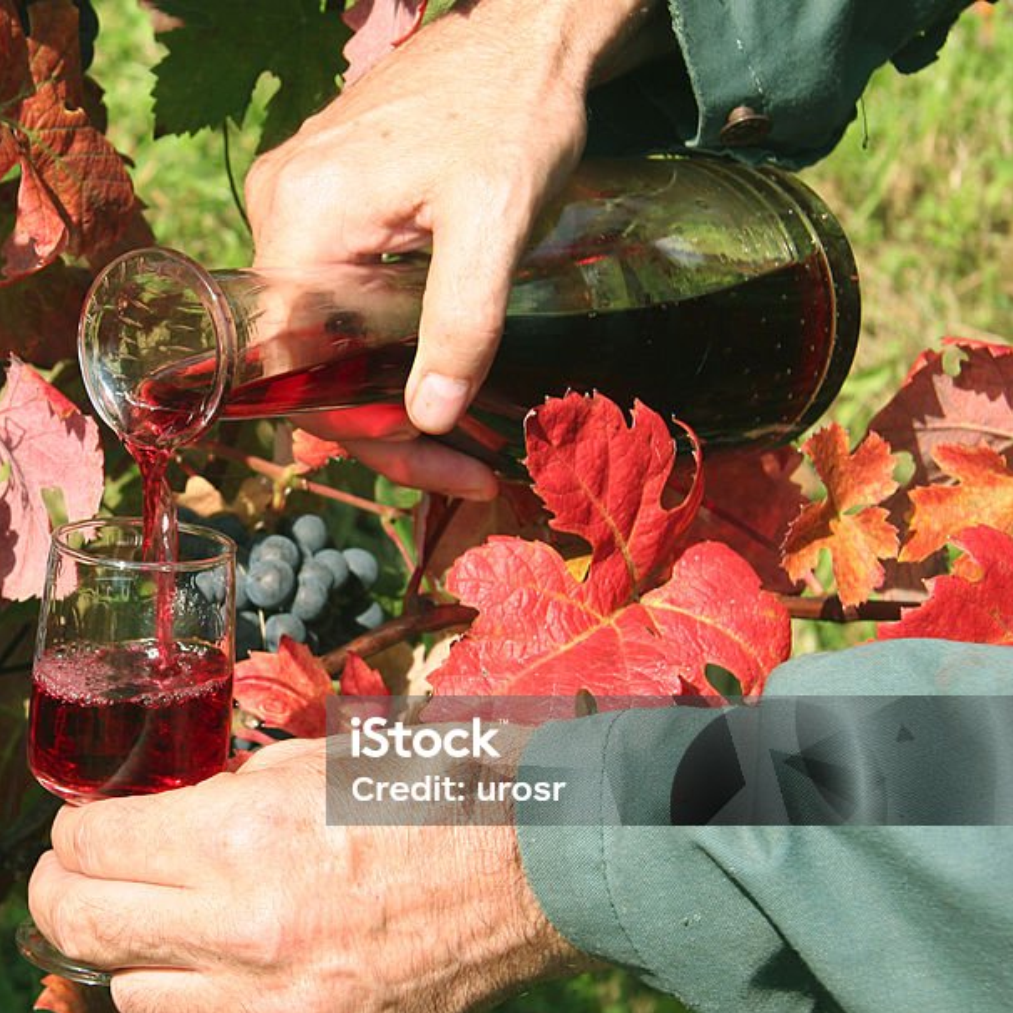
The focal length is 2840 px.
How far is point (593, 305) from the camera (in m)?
0.909
